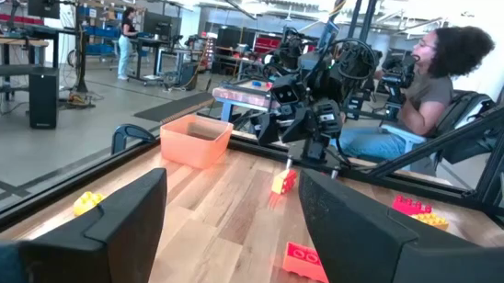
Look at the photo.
(1) To push the block located at <303, 263> toward the yellow-orange studded plastic brick located at <84, 201>, which side of the block located at <303, 263> does my hand go on, left or right, from the camera's view?
A) right B) left
Solution: A
(2) Quick one: tapping the yellow-orange studded plastic brick located at <84, 201> to move it nearer the block located at <303, 263>. left or right side, as seen in the image?
A) left B) right
Solution: A
